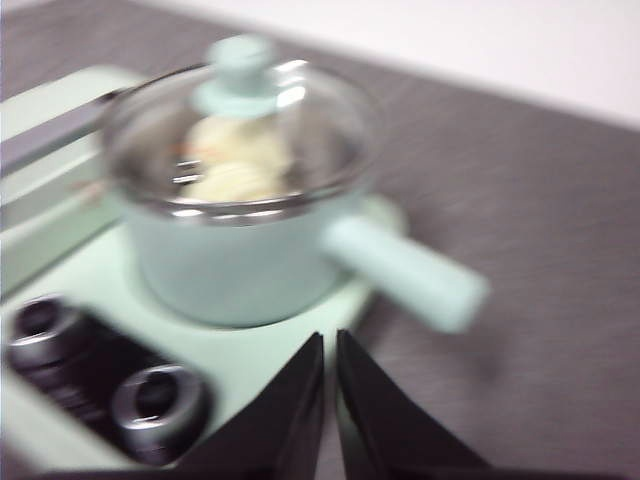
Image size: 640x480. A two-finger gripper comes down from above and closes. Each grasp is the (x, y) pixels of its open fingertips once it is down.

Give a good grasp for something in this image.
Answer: [[113, 395], [229, 410]]

